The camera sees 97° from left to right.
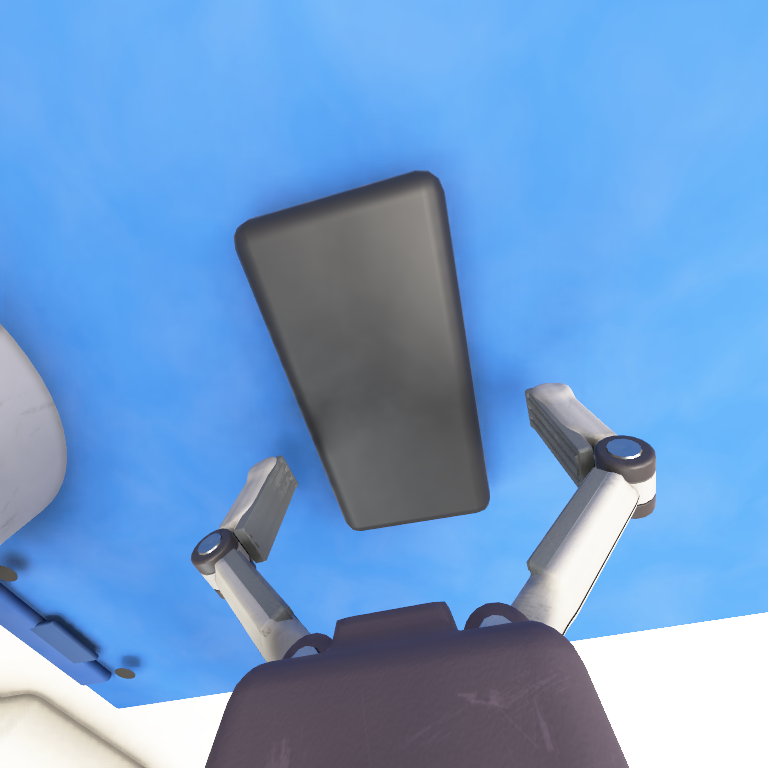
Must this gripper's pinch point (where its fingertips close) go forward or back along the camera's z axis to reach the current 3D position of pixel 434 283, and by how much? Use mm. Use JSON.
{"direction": "back", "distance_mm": 19}

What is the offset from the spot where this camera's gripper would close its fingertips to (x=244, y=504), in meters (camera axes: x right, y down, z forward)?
(-0.052, 0.018, -0.019)

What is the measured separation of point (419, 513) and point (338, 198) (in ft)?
0.419

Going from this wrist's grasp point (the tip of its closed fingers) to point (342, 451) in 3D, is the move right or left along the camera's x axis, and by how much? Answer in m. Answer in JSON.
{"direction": "left", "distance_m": 0.024}

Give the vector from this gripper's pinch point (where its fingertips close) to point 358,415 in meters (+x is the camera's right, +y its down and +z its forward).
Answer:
(-0.017, -0.008, 0.002)

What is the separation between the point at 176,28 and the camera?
0.314 feet

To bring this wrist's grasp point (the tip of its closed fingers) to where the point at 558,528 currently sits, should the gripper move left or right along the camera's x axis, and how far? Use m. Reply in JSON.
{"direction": "right", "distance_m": 0.028}

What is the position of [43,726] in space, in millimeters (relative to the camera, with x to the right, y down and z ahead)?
(-286, 287, 283)

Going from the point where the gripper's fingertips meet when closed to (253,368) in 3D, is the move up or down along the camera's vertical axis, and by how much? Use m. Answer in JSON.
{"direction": "up", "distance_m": 0.027}

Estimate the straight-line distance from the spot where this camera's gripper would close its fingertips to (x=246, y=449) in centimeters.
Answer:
7.9

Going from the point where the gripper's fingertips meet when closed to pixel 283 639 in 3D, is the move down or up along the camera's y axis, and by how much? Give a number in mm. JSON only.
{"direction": "down", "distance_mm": 32}

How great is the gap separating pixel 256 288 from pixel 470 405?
0.087 metres

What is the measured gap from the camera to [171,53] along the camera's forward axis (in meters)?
0.098

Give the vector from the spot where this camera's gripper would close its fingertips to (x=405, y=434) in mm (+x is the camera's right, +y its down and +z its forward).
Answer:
(2, -1, 6)

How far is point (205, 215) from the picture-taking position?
0.381ft

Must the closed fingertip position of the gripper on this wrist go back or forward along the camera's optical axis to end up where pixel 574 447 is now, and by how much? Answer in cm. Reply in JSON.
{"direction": "back", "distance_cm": 4.1}

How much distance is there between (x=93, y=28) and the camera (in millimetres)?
96

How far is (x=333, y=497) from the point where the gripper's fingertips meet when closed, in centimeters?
6.4

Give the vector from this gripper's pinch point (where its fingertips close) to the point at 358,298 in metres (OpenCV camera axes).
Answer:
(-0.015, -0.049, -0.017)

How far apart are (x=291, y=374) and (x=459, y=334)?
6.2 centimetres
